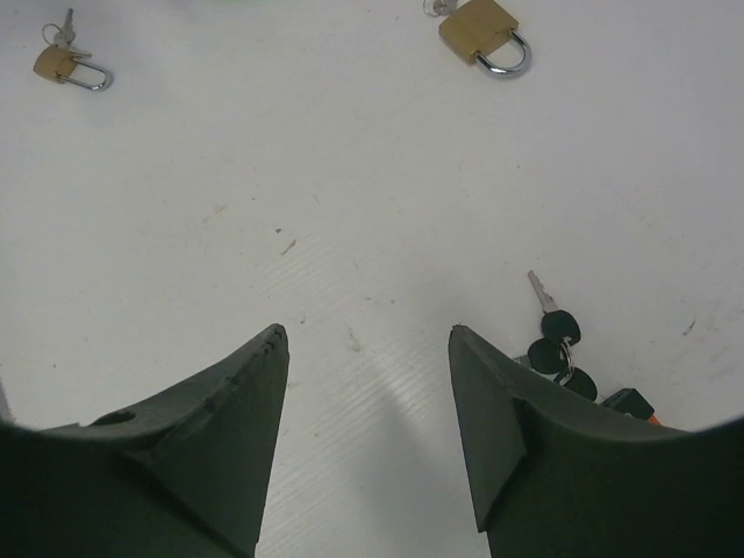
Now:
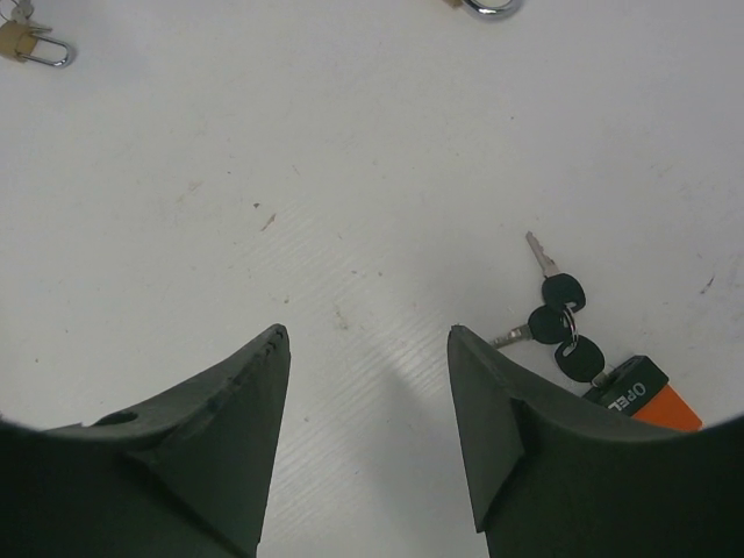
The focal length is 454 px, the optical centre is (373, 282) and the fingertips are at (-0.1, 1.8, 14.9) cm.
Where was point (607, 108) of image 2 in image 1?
[605, 164]
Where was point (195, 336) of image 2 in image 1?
[213, 350]
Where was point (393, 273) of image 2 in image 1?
[404, 301]
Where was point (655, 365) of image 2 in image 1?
[642, 397]
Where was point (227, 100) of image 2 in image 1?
[255, 132]
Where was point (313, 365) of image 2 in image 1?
[325, 383]
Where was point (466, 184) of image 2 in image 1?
[475, 223]
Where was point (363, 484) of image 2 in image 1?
[367, 499]
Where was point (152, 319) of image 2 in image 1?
[172, 332]
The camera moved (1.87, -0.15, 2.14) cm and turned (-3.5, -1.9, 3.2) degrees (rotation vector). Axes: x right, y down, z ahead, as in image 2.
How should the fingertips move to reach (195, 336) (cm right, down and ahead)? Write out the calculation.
Match in image 1: (213, 350)
Lens distortion: small
With the camera's turn undone = (213, 350) rotated by (3.5, 1.9, -3.2) degrees = (234, 330)
Shift in x = 234 - 195 = 39 px
Pixels from centre = 234 - 373 = -139 px
Depth = (focal length · move right - pixels from centre · move ahead) / shift = (454 · 1.87 - (-139) · 2.14) / 39 = (848.98 - (-297.46)) / 39 = 1146.44 / 39 = 29.4 cm
Right of the camera = (x - centre x) · depth / focal length = (195 - 373) · 29.4 / 454 = -11.5 cm
Down from the camera = (y - centre y) · depth / focal length = (336 - 282) · 29.4 / 454 = 3.5 cm
Offset = (right, down, depth) - fingertips = (-11.5, 3.5, 29.4) - (-0.1, 1.8, 14.9) = (-11.4, 1.7, 14.5) cm
Would closing now pinch that exact spot? no
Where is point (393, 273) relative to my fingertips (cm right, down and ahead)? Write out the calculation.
Match in image 1: (404, 301)
Lens distortion: small
With the camera's turn undone = (404, 301) rotated by (3.5, 1.9, -3.2) degrees = (419, 271)
Shift in x = 419 - 393 = 26 px
Pixels from centre = 419 - 373 = 46 px
Depth = (focal length · move right - pixels from centre · move ahead) / shift = (454 · 1.87 - 46 · 2.14) / 26 = (848.98 - 98.44) / 26 = 750.54 / 26 = 28.9 cm
Right of the camera = (x - centre x) · depth / focal length = (393 - 373) · 28.9 / 454 = 1.3 cm
Down from the camera = (y - centre y) · depth / focal length = (273 - 282) · 28.9 / 454 = -0.6 cm
Offset = (right, down, depth) - fingertips = (1.3, -0.6, 28.9) - (-0.1, 1.8, 14.9) = (1.4, -2.4, 14.0) cm
Would closing now pinch that exact spot? no
